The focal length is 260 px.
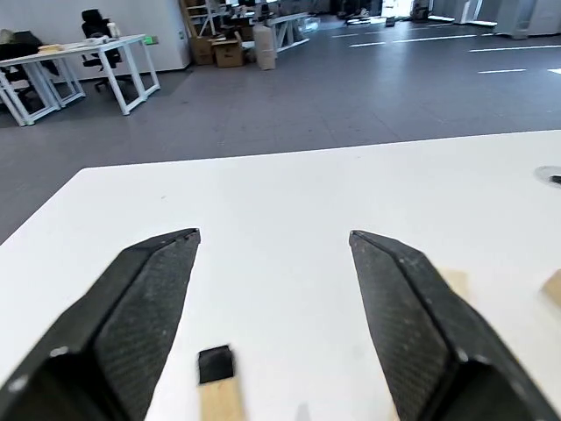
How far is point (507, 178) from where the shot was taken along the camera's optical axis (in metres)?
0.330

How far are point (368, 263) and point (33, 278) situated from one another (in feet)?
1.139

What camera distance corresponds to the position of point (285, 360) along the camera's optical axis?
189 mm

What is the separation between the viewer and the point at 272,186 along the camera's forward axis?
36.5 centimetres

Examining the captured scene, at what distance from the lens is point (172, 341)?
7.6 centimetres

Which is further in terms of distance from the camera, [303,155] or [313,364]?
[303,155]

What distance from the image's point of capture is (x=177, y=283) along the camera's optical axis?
0.080 metres

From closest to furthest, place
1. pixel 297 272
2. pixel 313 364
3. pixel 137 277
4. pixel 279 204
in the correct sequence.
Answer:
pixel 137 277, pixel 313 364, pixel 297 272, pixel 279 204

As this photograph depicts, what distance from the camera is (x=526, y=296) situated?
0.208 meters

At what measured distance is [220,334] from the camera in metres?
0.209

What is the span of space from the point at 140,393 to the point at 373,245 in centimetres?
7.2

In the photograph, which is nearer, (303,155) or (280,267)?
(280,267)

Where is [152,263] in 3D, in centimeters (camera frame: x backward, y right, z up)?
(-6.8, -3.3, -1.0)

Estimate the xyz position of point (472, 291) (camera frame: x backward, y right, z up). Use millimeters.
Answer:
(-215, 156, -54)

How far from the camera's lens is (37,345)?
1.88 inches

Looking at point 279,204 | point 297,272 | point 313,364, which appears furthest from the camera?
point 279,204

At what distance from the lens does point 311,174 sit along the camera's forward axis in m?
0.381

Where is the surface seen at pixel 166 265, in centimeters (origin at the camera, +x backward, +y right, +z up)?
(-7.5, -3.2, -1.2)

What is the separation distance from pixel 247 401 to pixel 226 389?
1.6 centimetres

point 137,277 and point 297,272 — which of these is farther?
point 297,272

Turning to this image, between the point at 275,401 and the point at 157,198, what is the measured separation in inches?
11.77

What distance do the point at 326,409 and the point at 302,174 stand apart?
28.7 centimetres
